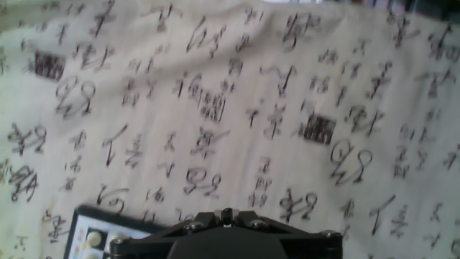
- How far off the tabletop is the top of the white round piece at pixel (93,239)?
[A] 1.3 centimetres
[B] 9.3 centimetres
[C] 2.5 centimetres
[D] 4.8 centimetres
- C
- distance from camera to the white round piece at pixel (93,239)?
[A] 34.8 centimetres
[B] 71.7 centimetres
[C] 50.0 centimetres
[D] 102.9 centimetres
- A
